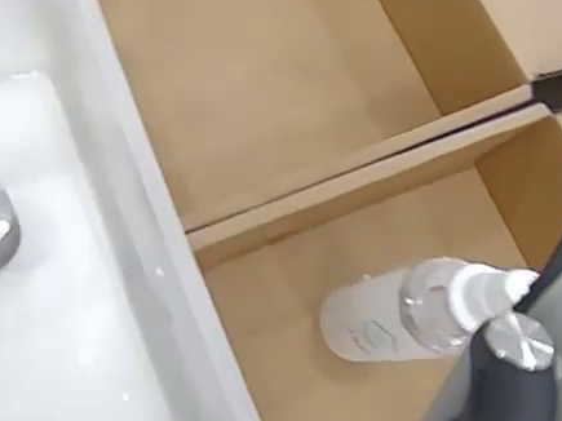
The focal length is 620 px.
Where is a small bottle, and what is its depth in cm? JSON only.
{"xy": [424, 309], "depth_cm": 23.1}
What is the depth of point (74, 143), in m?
0.336
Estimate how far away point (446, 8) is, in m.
0.352
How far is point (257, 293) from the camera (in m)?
0.324
